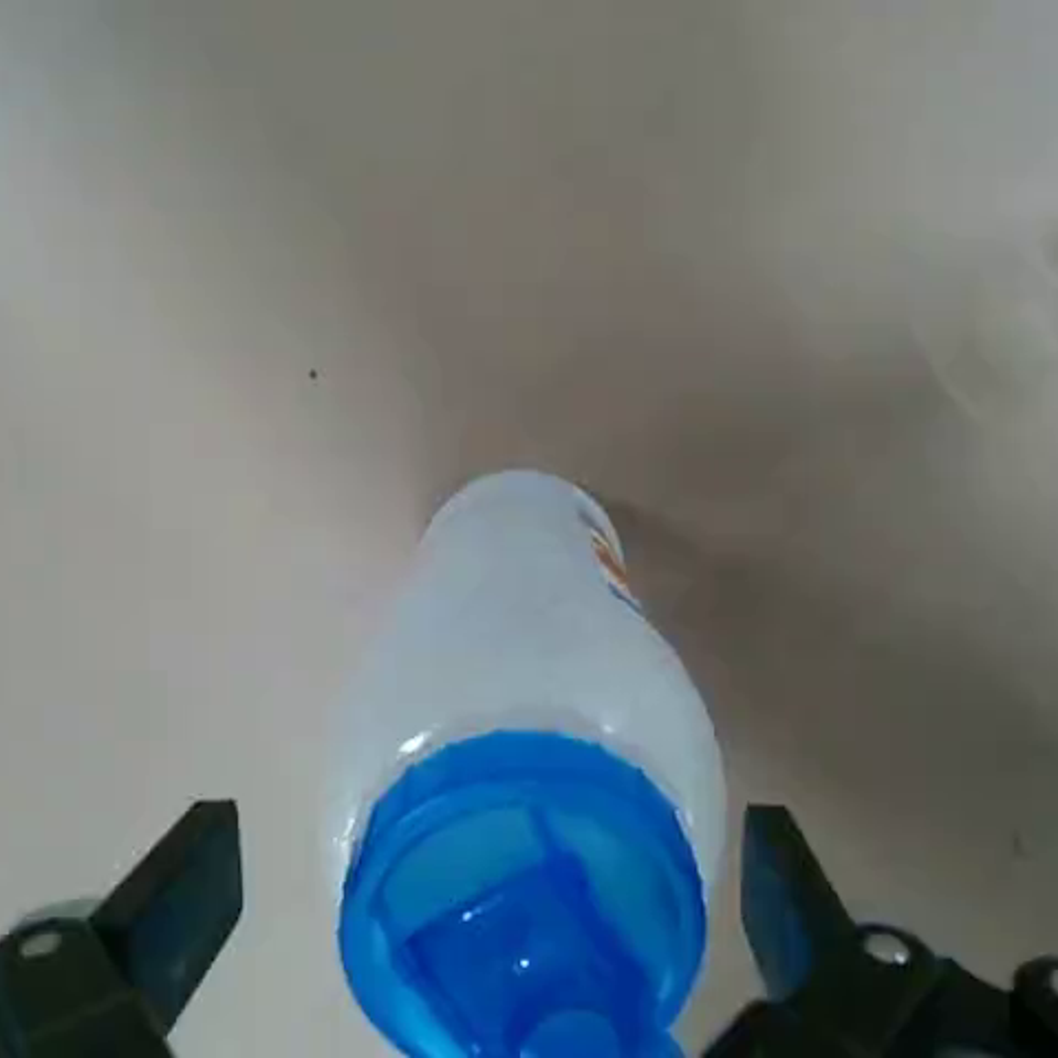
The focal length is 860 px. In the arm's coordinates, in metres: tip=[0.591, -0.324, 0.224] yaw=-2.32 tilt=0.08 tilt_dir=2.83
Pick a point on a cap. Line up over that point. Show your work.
Cap: at (523, 904)
Going straight down, the gripper lands at: (496, 818)
Gap right in the image ~ 0.005 m
Gap up in the image ~ 0.010 m (measured in the arm's xy plane; from this camera angle, the point appears below the landing spot)
Image right, in the arm's axes = (cos(yaw), sin(yaw)) = (cos(-2.32), sin(-2.32)) = (-0.681, -0.732)
Image up, in the arm's axes = (-sin(yaw), cos(yaw)) = (0.732, -0.681)
Move = gap right * image right + gap up * image up = 0.005 * (-0.681, -0.732) + 0.010 * (0.732, -0.681) = (0.004, -0.010) m
New position = tip + move = (0.591, -0.324) + (0.004, -0.010) = (0.595, -0.334) m
Length of the move = sqrt(0.004**2 + (-0.010)**2) = 0.011 m
Already lined up (within 0.02 m)? 0.011 < 0.02, so yes
